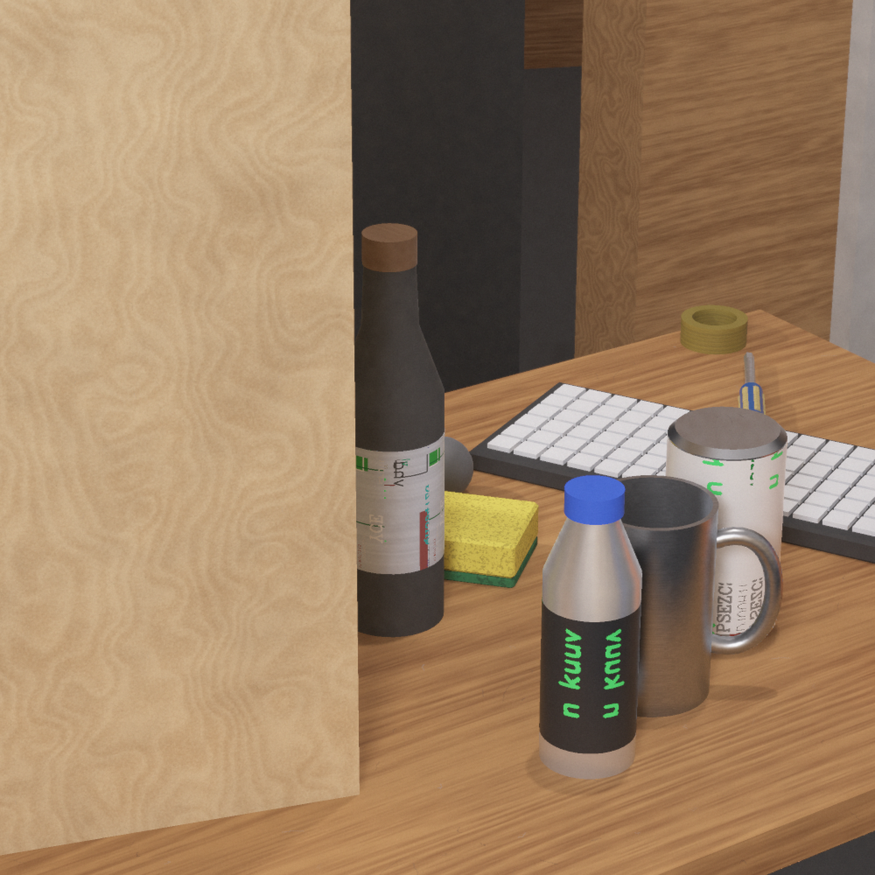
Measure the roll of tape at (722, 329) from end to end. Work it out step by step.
Real span ≈ 4.6 cm
Edge pixels: (681, 329), (746, 329)
Span in pixels = 746 − 681 = 65 px
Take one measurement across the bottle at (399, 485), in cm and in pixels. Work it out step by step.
Real span ≈ 23.6 cm
Edge pixels: (399, 224), (399, 636)
Span in pixels = 636 − 224 = 412 px
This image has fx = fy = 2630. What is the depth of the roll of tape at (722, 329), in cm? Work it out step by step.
Distance = focal length × real span / span in pixels = 2630 × 4.6 / 65 = 186.1 cm
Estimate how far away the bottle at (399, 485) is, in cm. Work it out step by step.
Distance = focal length × real span / span in pixels = 2630 × 23.6 / 412 = 150.7 cm
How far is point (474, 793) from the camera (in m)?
1.331
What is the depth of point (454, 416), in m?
1.760
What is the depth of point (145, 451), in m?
1.217
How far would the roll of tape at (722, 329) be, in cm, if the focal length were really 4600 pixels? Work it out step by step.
Distance = focal length × real span / span in pixels = 4600 × 4.6 / 65 = 325.5 cm
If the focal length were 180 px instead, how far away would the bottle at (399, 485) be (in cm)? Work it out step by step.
Distance = focal length × real span / span in pixels = 180 × 23.6 / 412 = 10.3 cm
